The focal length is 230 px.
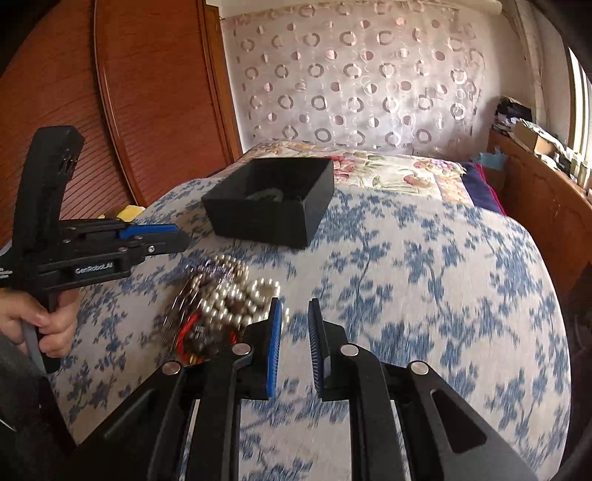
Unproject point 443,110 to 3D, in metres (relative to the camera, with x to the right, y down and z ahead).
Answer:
(1.268, -1.182, 1.358)

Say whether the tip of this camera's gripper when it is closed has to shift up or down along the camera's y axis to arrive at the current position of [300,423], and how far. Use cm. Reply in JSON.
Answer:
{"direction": "down", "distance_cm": 7.6}

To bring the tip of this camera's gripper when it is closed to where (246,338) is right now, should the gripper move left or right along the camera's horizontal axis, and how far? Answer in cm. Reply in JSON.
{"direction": "left", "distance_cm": 2.1}

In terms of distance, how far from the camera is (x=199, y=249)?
267 mm

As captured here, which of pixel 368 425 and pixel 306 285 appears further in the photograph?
pixel 306 285

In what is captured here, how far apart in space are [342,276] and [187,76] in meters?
1.315

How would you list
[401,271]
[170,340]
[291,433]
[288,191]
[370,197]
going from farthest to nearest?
[288,191]
[370,197]
[401,271]
[170,340]
[291,433]

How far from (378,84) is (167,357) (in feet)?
7.058

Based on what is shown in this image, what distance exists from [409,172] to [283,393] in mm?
1181

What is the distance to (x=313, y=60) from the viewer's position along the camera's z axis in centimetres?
149.0

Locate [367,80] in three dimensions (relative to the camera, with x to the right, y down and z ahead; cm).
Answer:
(62.0, -144.3, 147.5)

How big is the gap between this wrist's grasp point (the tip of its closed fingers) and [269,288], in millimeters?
71

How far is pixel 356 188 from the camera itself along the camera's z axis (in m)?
0.333

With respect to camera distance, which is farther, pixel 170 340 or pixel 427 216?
pixel 427 216

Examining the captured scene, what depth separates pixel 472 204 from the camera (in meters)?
0.765

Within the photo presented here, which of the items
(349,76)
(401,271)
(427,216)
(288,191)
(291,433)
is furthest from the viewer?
(349,76)

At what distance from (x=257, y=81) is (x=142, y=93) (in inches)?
58.21

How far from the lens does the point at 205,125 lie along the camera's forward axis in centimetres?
112.2

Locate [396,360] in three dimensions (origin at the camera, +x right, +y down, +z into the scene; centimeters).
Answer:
(7.4, 8.1, 13.9)

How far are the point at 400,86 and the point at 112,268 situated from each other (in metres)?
2.149

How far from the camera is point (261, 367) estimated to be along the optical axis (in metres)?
0.073

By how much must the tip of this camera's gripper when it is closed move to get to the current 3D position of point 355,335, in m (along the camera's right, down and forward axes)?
(0.045, 0.029, 0.033)

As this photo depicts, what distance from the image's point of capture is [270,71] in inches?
65.50

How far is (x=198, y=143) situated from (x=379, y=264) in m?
1.257

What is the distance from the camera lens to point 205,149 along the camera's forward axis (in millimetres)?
1172

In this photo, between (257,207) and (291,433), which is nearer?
(291,433)

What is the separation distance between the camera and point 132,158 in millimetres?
741
